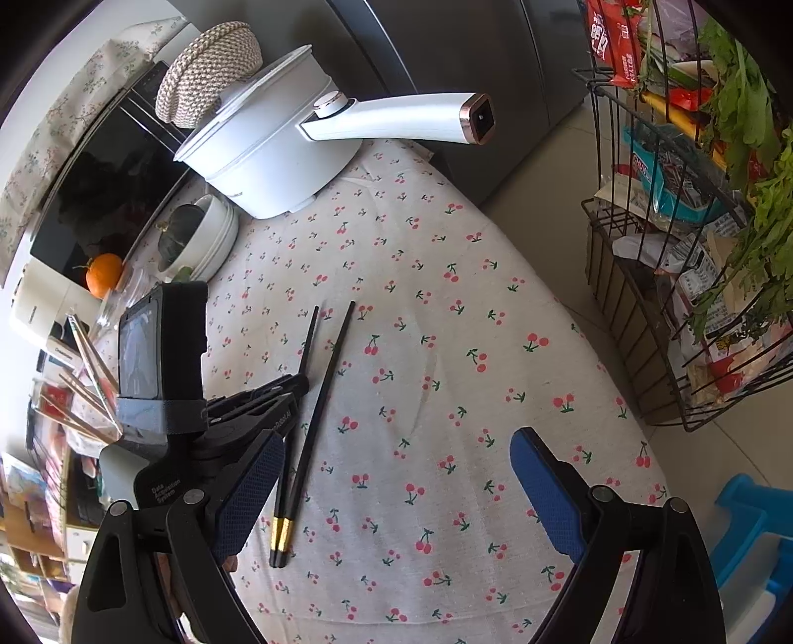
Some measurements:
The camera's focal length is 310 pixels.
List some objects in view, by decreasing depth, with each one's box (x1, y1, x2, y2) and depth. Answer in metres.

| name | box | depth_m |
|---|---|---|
| white electric pot | [174, 45, 495, 218] | 0.261 |
| black chopstick | [269, 307, 319, 567] | 0.225 |
| black chopstick | [276, 301, 355, 568] | 0.220 |

